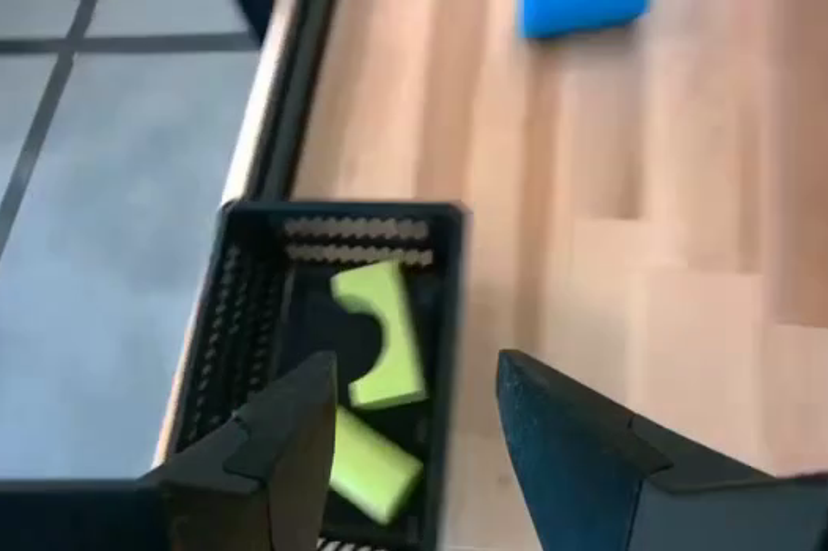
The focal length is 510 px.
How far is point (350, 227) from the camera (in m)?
0.235
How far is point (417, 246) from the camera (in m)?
0.238
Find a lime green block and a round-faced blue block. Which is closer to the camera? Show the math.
Lime green block: at (375, 471), depth ≈ 21.6 cm
Round-faced blue block: at (542, 25), depth ≈ 28.0 cm
Depths: 21.6 < 28.0
Closer: lime green block
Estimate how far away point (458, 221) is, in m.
0.210
